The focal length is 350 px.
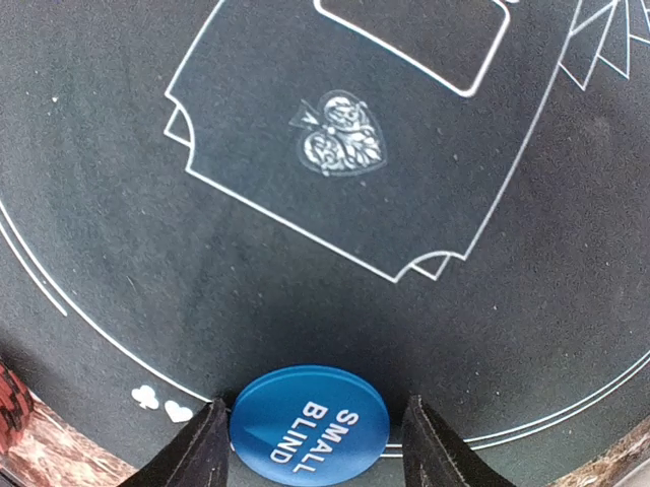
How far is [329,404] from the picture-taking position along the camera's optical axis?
0.09m

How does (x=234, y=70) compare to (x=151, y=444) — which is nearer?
(x=234, y=70)

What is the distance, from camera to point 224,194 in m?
0.08

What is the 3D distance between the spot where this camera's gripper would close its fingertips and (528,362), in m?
0.07

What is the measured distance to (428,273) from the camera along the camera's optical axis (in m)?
0.09

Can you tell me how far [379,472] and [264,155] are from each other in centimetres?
10.7

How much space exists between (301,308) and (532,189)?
71 mm

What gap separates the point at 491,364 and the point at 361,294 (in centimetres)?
4.9

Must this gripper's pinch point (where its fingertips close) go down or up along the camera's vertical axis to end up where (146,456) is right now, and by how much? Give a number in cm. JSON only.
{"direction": "down", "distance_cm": 2.3}

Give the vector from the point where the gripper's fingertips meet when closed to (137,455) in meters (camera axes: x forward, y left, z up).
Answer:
(0.004, 0.064, -0.023)

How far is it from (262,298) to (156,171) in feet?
0.14

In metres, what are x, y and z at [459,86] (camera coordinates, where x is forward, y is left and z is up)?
(0.076, -0.036, 0.039)

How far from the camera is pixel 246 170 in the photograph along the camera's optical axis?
79mm

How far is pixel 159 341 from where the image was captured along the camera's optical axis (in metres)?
0.09

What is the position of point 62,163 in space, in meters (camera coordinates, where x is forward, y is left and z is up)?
(0.076, 0.069, 0.022)

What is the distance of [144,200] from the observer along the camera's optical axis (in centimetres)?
8.0

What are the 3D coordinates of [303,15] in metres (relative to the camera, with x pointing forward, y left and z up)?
(0.071, 0.003, 0.055)

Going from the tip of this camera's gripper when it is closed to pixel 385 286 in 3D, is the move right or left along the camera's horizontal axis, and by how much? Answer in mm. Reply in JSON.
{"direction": "right", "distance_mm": 17}

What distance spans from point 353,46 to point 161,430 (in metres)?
0.12

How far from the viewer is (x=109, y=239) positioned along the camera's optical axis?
8.1 cm

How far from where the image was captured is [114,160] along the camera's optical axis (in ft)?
0.25

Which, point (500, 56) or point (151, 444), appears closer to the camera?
point (500, 56)

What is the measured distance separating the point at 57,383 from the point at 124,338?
4.0 cm

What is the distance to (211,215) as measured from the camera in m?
0.08
